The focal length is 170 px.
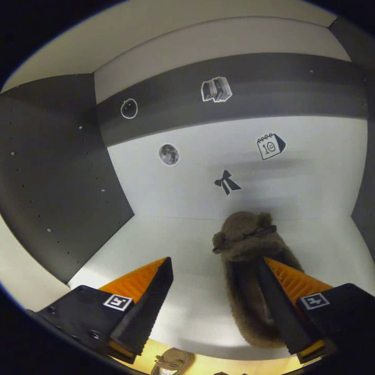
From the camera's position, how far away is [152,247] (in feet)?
0.946

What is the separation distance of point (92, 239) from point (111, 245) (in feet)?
0.152

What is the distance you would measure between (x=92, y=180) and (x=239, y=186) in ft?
0.972

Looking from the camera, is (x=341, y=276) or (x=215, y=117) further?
(x=215, y=117)

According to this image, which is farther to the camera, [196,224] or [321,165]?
[196,224]

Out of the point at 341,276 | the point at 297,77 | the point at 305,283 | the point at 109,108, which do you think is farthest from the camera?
the point at 109,108

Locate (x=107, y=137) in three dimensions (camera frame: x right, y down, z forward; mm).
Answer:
(-184, -126, 329)

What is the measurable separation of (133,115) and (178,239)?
0.919ft

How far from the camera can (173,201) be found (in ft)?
1.137

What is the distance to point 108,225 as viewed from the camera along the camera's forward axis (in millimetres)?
341

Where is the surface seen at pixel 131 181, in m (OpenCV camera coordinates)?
(-0.128, -0.016, 0.366)

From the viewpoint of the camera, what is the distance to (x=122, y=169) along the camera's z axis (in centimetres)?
36.0

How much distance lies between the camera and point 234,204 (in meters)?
0.290

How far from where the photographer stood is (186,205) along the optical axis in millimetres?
337

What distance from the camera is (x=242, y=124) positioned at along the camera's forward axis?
0.218 m

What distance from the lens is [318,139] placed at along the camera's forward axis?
177 mm

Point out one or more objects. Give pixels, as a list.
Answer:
- shoe (247,281)

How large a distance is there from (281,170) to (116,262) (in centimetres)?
34.1
